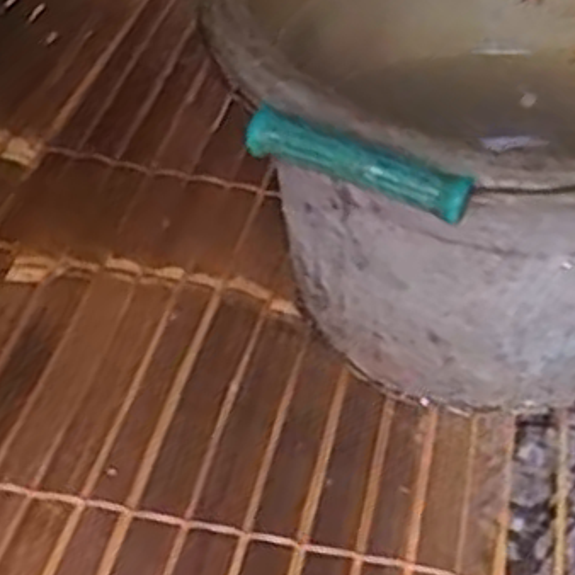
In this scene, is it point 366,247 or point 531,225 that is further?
point 366,247

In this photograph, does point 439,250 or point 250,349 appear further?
point 250,349

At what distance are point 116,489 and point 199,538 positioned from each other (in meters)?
0.046

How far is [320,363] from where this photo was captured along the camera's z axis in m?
0.532

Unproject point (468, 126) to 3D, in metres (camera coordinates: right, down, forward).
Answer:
(0.104, -0.092, 0.591)

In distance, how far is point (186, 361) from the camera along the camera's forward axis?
1.770ft

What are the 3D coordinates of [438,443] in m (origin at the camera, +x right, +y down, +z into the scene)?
(0.072, 0.074, 0.505)

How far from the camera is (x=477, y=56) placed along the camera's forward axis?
1.950 ft

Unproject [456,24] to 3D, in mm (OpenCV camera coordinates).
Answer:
(98, -153, 597)

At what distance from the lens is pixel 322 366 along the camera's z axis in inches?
20.87

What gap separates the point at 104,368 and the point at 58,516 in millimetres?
87

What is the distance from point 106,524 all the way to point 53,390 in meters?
0.081

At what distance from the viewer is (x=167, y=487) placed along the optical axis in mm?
483

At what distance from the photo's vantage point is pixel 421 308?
456 mm

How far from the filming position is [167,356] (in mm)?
544

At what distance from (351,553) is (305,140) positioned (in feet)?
0.664

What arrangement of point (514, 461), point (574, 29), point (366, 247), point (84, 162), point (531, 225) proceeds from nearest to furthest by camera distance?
1. point (531, 225)
2. point (366, 247)
3. point (514, 461)
4. point (574, 29)
5. point (84, 162)

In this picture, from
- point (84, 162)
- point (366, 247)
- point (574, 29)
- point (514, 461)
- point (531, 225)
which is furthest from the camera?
point (84, 162)

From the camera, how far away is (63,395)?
0.521 meters

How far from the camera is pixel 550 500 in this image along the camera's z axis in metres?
0.478

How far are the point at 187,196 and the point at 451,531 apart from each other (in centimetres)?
25.7

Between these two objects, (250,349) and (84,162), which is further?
(84,162)

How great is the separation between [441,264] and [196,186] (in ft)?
0.841
